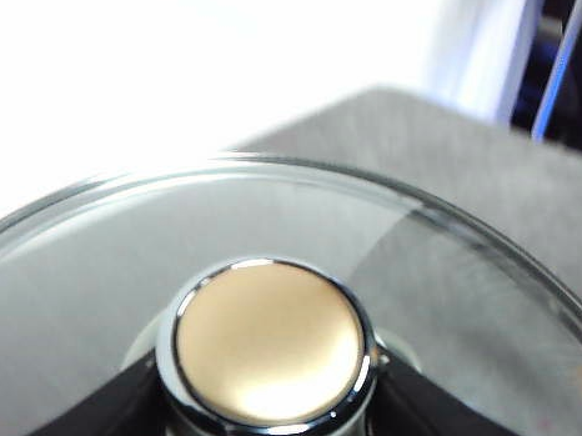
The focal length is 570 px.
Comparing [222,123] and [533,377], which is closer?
[533,377]

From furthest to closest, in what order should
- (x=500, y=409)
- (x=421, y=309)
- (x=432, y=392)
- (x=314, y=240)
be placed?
(x=314, y=240)
(x=421, y=309)
(x=500, y=409)
(x=432, y=392)

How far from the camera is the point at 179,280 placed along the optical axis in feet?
2.04

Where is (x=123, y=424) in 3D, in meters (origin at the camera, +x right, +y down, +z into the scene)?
(-0.028, 0.034, 0.092)

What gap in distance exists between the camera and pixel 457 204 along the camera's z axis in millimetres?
776

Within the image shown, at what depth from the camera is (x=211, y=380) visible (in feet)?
0.31

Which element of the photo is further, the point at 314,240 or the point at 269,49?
the point at 269,49

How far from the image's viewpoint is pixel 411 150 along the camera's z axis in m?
0.89

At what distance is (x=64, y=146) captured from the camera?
2.145 feet

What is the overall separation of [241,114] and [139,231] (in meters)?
0.26

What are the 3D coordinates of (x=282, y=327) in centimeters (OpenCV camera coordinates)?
(-0.1, 2.0, 10.3)

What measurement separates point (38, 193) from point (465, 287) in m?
0.50

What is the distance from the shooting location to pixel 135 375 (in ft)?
0.36

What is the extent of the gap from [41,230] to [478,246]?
176 mm

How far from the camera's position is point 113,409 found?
0.10 metres

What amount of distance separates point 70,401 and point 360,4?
0.73 metres

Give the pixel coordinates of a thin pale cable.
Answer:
(570, 40)

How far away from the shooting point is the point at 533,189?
81.0 centimetres
